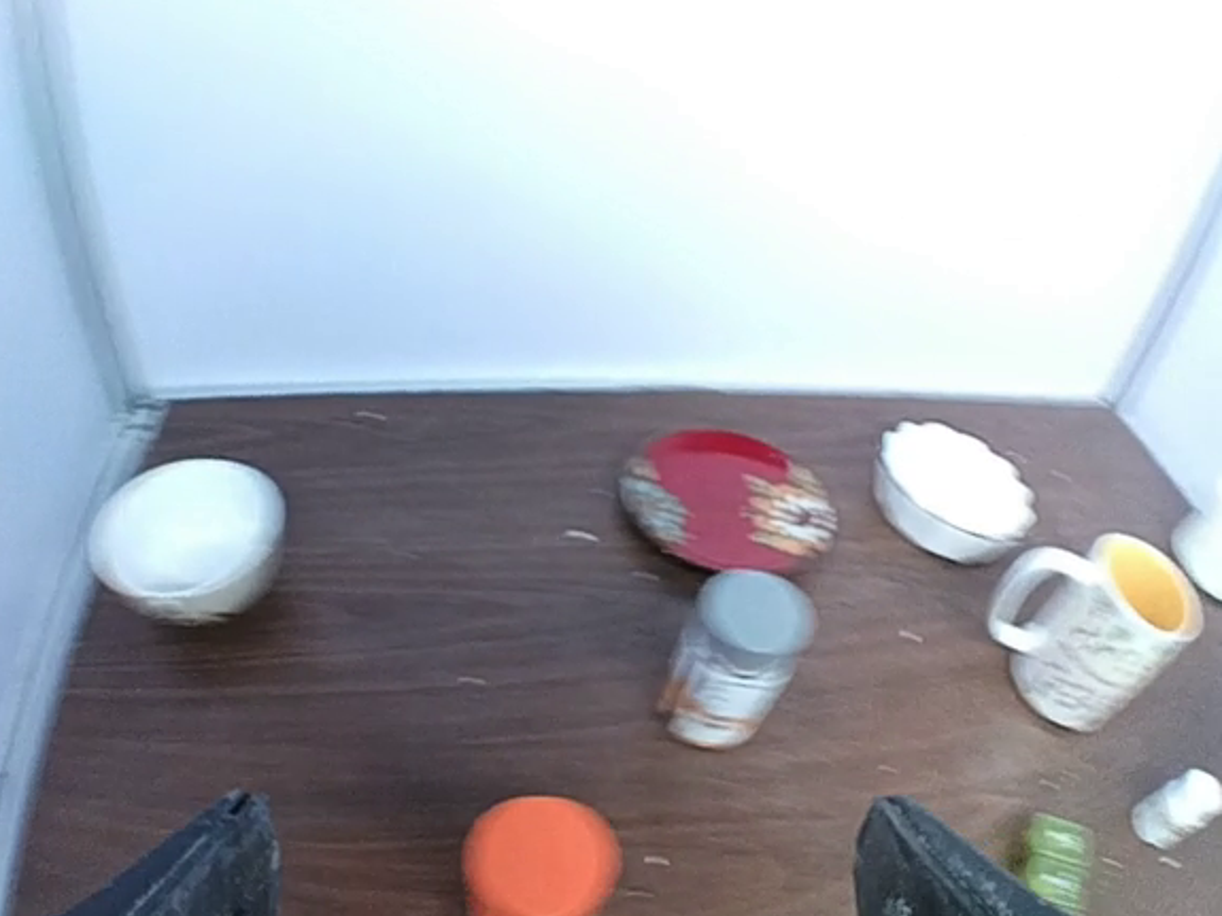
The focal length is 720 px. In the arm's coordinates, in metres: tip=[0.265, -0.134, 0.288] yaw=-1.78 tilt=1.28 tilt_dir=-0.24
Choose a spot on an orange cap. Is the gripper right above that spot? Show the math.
Orange cap: at (538, 857)
Going straight down, the gripper lands: below the picture
Offset right in the picture ≈ 0.006 m
Offset up in the picture ≈ 0.054 m
Picture right, in the arm's axes = (cos(yaw), sin(yaw)) = (cos(-1.78), sin(-1.78)) = (-0.208, -0.978)
Picture up, in the arm's axes = (-sin(yaw), cos(yaw)) = (0.978, -0.208)
Move = offset right × picture right + offset up × picture up = 0.006 × (-0.208, -0.978) + 0.054 × (0.978, -0.208) = (0.052, -0.017) m
Goal = tip + move = (0.265, -0.134) + (0.052, -0.017) = (0.317, -0.151) m
Distance to move = √(0.052² + (-0.017)²) = 0.055 m
Lined up (within 0.02 m)? 0.055 ≥ 0.02, so no
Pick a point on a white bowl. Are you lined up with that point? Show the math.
White bowl: at (185, 540)
Going straight down, the gripper lands: below the picture
Offset right in the picture ≈ -0.237 m
Offset up in the picture ≈ 0.266 m
Picture right, in the arm's axes = (cos(yaw), sin(yaw)) = (cos(-1.78), sin(-1.78)) = (-0.208, -0.978)
Picture up, in the arm's axes = (-sin(yaw), cos(yaw)) = (0.978, -0.208)
Move = offset right × picture right + offset up × picture up = -0.237 × (-0.208, -0.978) + 0.266 × (0.978, -0.208) = (0.309, 0.176) m
Goal = tip + move = (0.265, -0.134) + (0.309, 0.176) = (0.574, 0.042) m
Distance to move = √(0.309² + 0.176²) = 0.356 m
Lined up (within 0.02 m)? 0.356 ≥ 0.02, so no
